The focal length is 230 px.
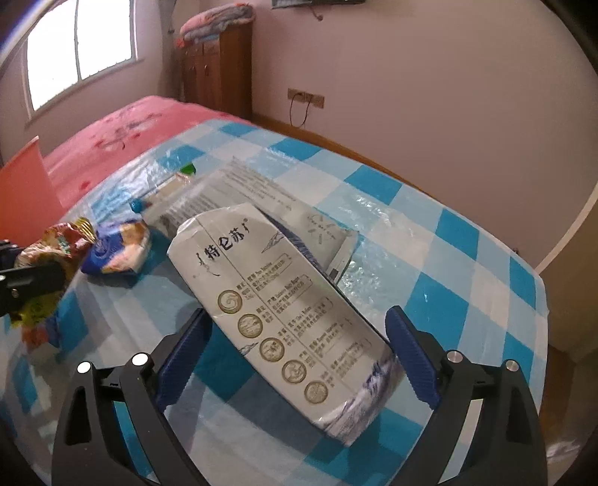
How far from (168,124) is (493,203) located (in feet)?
4.915

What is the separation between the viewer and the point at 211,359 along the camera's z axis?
0.410 ft

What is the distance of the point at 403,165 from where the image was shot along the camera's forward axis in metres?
1.189

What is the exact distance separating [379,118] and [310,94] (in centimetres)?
54.0

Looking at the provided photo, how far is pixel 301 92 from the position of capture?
1361 millimetres

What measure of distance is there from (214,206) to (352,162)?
0.197 meters

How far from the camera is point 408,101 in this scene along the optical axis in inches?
36.50

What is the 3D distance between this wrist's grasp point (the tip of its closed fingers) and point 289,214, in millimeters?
69

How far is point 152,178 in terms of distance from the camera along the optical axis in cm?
23.4

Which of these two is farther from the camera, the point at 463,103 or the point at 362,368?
the point at 463,103

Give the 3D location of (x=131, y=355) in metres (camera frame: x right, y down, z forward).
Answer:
(-0.118, 0.075, 0.115)

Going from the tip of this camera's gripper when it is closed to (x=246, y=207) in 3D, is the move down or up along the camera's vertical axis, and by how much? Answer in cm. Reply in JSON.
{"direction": "up", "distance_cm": 5.8}

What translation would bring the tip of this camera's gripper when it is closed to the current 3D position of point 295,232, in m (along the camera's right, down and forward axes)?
(-0.004, -0.047, 0.026)

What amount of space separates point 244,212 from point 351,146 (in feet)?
4.783

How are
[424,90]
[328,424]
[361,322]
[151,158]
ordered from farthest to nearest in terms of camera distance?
[424,90], [151,158], [361,322], [328,424]

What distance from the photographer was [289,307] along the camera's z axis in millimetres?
101

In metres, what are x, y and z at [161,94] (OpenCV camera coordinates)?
(-1.612, -1.781, 1.856)

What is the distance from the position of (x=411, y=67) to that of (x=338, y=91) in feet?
1.672

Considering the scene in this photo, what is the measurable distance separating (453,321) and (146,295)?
0.244m

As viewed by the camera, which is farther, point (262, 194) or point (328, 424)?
point (262, 194)

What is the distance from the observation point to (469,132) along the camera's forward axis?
2.584 ft

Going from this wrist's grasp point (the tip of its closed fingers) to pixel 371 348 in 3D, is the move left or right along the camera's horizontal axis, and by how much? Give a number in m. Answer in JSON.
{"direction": "right", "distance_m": 0.032}

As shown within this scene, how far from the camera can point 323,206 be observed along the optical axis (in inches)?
8.58

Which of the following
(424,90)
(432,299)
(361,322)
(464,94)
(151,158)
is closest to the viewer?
(361,322)

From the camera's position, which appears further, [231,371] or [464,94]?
[464,94]

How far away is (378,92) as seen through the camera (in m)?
1.012

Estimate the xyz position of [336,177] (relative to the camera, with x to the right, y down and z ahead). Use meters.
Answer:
(0.040, -0.079, 0.251)
